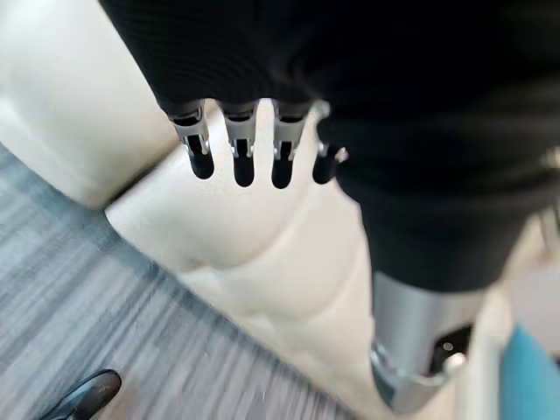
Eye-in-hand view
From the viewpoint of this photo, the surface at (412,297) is 0.06 m away.
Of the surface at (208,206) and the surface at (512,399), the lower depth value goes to the surface at (208,206).
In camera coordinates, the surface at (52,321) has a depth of 0.52 m.
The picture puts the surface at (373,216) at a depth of 0.06 m.
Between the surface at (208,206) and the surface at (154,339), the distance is 0.43 m.
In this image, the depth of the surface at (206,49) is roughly 0.06 m.
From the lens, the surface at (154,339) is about 0.63 m away.
